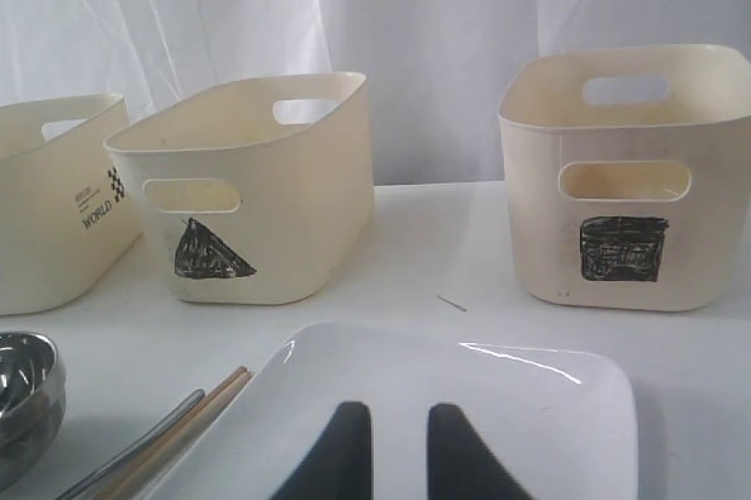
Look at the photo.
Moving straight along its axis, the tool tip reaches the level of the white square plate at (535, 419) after 23.7 cm.
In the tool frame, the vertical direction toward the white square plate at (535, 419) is down.
